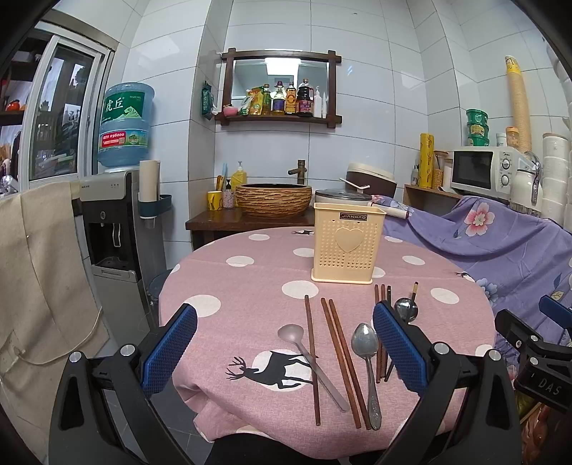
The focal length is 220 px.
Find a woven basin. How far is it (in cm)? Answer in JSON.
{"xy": [274, 200], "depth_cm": 93.8}
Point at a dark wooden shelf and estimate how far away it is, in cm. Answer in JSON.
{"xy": [286, 118], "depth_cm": 115.1}
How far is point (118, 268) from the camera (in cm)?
75.0
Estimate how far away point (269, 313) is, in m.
0.342
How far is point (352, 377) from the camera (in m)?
0.216
